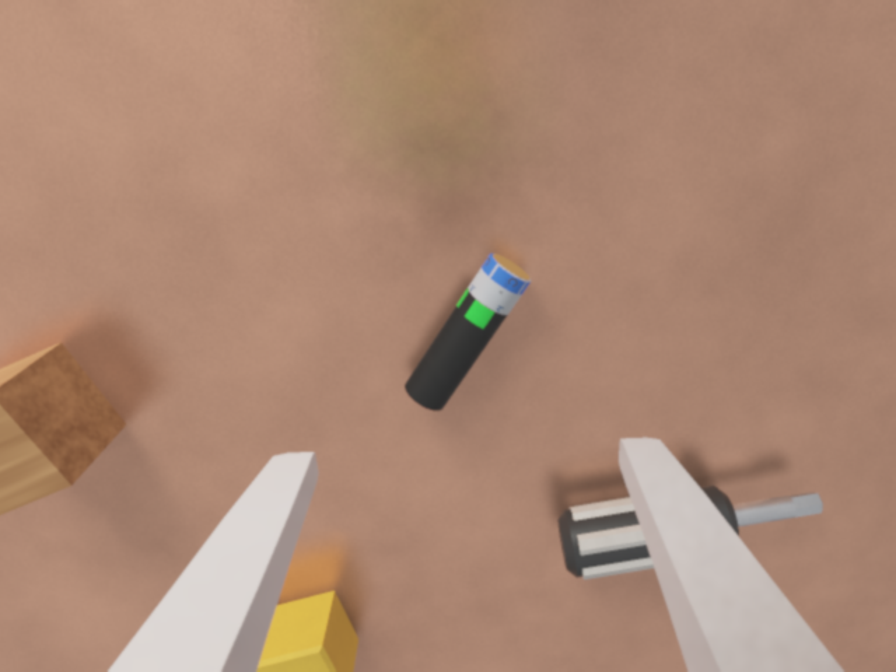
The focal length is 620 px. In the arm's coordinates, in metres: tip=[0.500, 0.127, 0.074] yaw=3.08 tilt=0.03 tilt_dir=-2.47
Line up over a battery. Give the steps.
Battery: pixel (466, 332)
Where the gripper would land: (464, 330)
Offset right in the image ~ 0.001 m
Offset up in the image ~ 0.000 m
Image right, in the arm's axes = (cos(yaw), sin(yaw)) = (cos(3.08), sin(3.08)) = (-0.998, 0.062)
Image up, in the arm's axes = (-sin(yaw), cos(yaw)) = (-0.062, -0.998)
Move = offset right * image right + offset up * image up = 0.001 * (-0.998, 0.062) + 0.000 * (-0.062, -0.998) = (-0.001, 0.000) m
Goal = tip + move = (0.500, 0.127) + (-0.001, 0.000) = (0.499, 0.127) m
Distance to move = sqrt((-0.001)**2 + 0.000**2) = 0.001 m
Lined up before moving (within 0.02 m)? 0.001 < 0.02, so yes
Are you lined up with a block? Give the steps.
Block: pixel (14, 434)
Where the gripper would land: (464, 330)
Offset right in the image ~ -0.118 m
Offset up in the image ~ -0.015 m
Image right, in the arm's axes = (cos(yaw), sin(yaw)) = (cos(3.08), sin(3.08)) = (-0.998, 0.062)
Image up, in the arm's axes = (-sin(yaw), cos(yaw)) = (-0.062, -0.998)
Move = offset right * image right + offset up * image up = -0.118 * (-0.998, 0.062) + (-0.015) * (-0.062, -0.998) = (0.119, 0.008) m
Goal = tip + move = (0.500, 0.127) + (0.119, 0.008) = (0.619, 0.135) m
Distance to move = sqrt(0.119**2 + 0.008**2) = 0.119 m
Lined up (within 0.02 m)? 0.119 >= 0.02, so no
